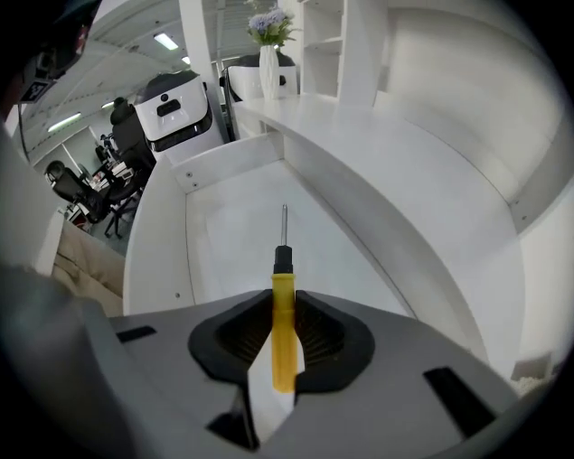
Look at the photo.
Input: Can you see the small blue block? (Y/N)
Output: N.
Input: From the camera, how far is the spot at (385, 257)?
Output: 6.6 inches.
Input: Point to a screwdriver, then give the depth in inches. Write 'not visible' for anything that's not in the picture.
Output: (281, 325), 3.9 inches
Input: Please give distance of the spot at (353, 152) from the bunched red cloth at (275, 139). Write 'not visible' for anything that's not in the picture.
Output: not visible
